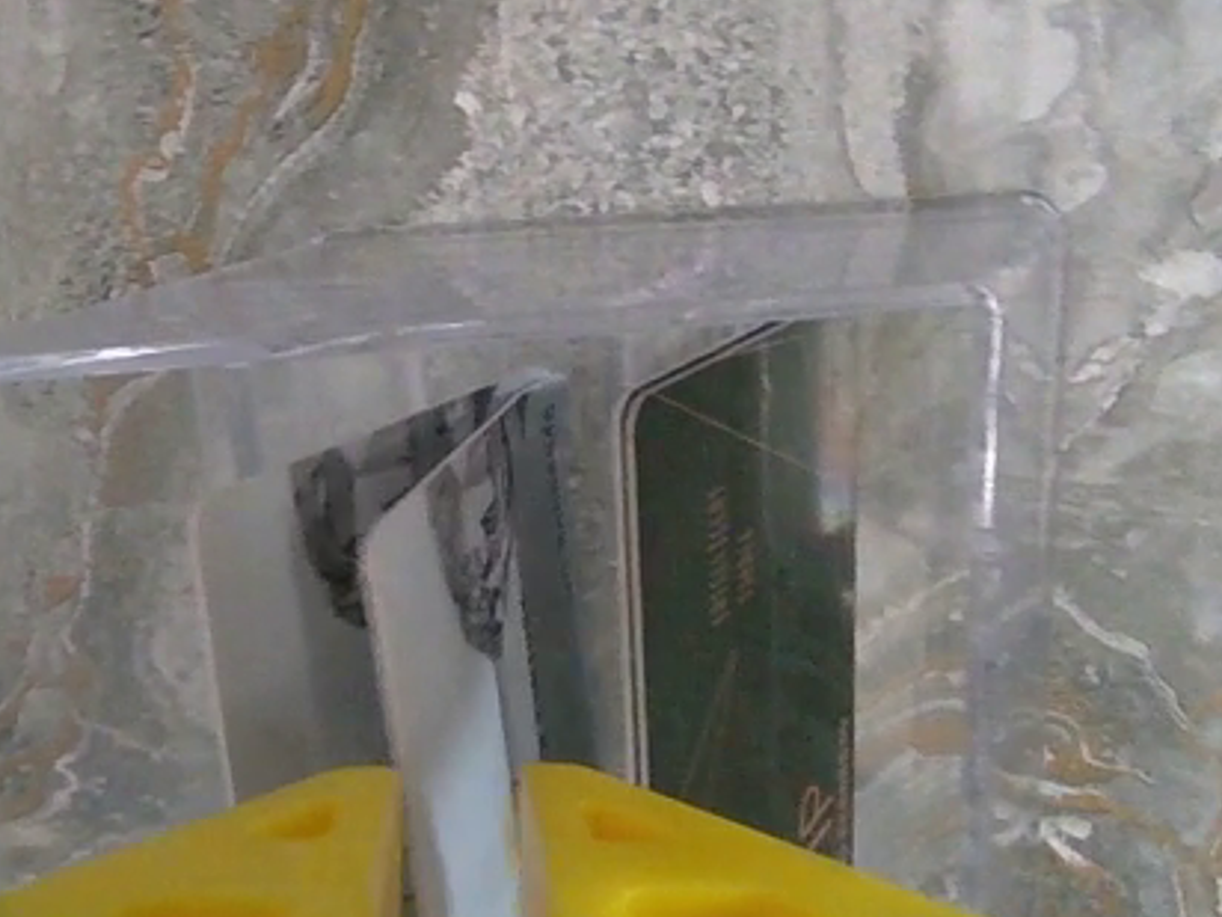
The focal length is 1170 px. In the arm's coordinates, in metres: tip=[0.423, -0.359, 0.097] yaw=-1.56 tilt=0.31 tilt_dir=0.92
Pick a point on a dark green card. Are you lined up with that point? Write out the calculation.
Dark green card: at (737, 571)
Where the gripper would land: (587, 515)
Offset right in the picture: about 0.020 m
Offset up in the picture: about 0.009 m (measured in the arm's xy plane; from this camera angle, the point appears below the landing spot)
Picture right, in the arm's axes = (cos(yaw), sin(yaw)) = (cos(-1.56), sin(-1.56)) = (0.011, -1.000)
Picture up, in the arm's axes = (-sin(yaw), cos(yaw)) = (1.000, 0.011)
Move = offset right * picture right + offset up * picture up = 0.020 * (0.011, -1.000) + 0.009 * (1.000, 0.011) = (0.009, -0.020) m
Target = tip + move = (0.423, -0.359) + (0.009, -0.020) = (0.432, -0.379) m
Length of the move = sqrt(0.009^2 + (-0.020)^2) = 0.022 m
Lined up (within 0.02 m)? 0.022 >= 0.02, so no
